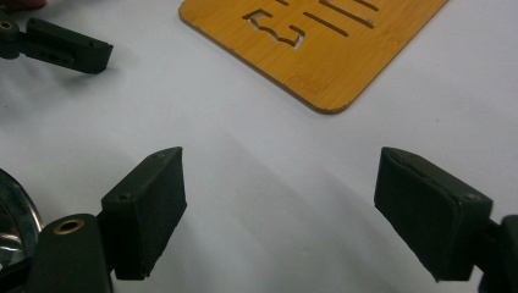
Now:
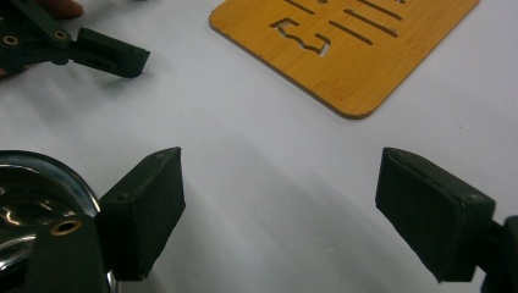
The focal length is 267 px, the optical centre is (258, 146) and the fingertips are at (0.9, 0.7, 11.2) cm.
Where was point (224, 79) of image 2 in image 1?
[193, 74]
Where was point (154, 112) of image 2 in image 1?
[118, 111]
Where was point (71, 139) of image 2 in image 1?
[27, 141]
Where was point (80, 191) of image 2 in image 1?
[21, 202]
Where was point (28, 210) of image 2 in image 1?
out of view
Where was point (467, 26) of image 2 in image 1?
[444, 17]
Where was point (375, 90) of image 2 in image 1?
[351, 84]
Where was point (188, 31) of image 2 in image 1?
[157, 23]
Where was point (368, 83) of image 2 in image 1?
[343, 76]
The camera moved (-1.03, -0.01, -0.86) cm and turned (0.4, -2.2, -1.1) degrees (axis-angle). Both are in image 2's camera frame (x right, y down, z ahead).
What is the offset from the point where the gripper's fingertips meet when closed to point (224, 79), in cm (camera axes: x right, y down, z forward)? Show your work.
Same point in image 1: (193, 74)
Lens distortion: small
Without the rotation = (193, 74) rotated by (-0.4, 2.2, 1.1) degrees = (205, 75)
Disparity in x = 205 - 224 = -19 px
Pixels from centre = 205 - 258 = -53 px
Depth = (focal length * move right - pixels from centre * move ahead) / disparity = (267 * (-1.03) - (-53) * (-0.86)) / (-19) = (-275.01 - 45.58) / (-19) = -320.59 / (-19) = 16.9 cm
Right of the camera = (x - centre x) * depth / focal length = (224 - 258) * 16.9 / 267 = -2.2 cm
Down from the camera = (y - centre y) * depth / focal length = (79 - 146) * 16.9 / 267 = -4.2 cm
Offset = (right, down, depth) - fingertips = (-2.2, -4.2, 16.9) - (0.9, 0.7, 11.2) = (-3.1, -4.9, 5.7) cm
Is that point where the fingertips would close? no
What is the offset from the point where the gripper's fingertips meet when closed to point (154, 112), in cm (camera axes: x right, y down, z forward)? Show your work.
Same point in image 1: (118, 111)
Lens distortion: small
Without the rotation = (118, 111) rotated by (-0.4, 2.2, 1.1) degrees = (132, 111)
Disparity in x = 132 - 154 = -22 px
Pixels from centre = 132 - 258 = -126 px
Depth = (focal length * move right - pixels from centre * move ahead) / disparity = (267 * (-1.03) - (-126) * (-0.86)) / (-22) = (-275.01 - 108.36) / (-22) = -383.37 / (-22) = 17.4 cm
Right of the camera = (x - centre x) * depth / focal length = (154 - 258) * 17.4 / 267 = -6.8 cm
Down from the camera = (y - centre y) * depth / focal length = (112 - 146) * 17.4 / 267 = -2.2 cm
Offset = (right, down, depth) - fingertips = (-6.8, -2.2, 17.4) - (0.9, 0.7, 11.2) = (-7.7, -2.9, 6.2) cm
Is that point where the fingertips would close? no
